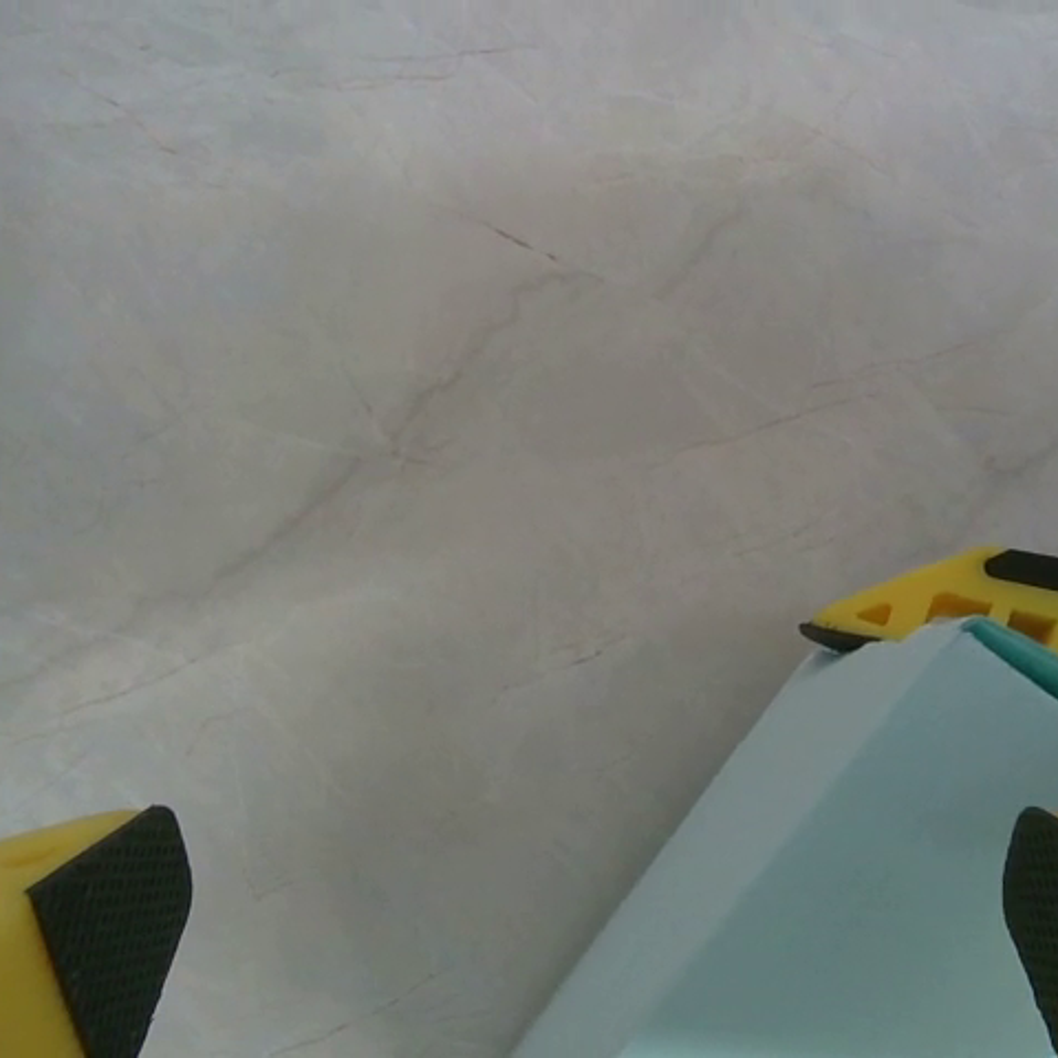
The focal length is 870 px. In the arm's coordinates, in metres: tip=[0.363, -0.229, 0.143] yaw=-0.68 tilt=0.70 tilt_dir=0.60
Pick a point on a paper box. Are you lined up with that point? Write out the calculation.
Paper box: at (889, 884)
Where the gripper would land, going straight down: (475, 782)
Offset right in the picture ≈ 0.045 m
Offset up in the picture ≈ -0.008 m
Picture right, in the arm's axes = (cos(yaw), sin(yaw)) = (cos(-0.68), sin(-0.68)) = (0.778, -0.629)
Picture up, in the arm's axes = (-sin(yaw), cos(yaw)) = (0.629, 0.778)
Move = offset right × picture right + offset up × picture up = 0.045 × (0.778, -0.629) + (-0.008) × (0.629, 0.778) = (0.030, -0.035) m
Goal = tip + move = (0.363, -0.229) + (0.030, -0.035) = (0.393, -0.264) m
Distance to move = √(0.030² + (-0.035)²) = 0.046 m
Lined up (within 0.02 m)? 0.046 ≥ 0.02, so no
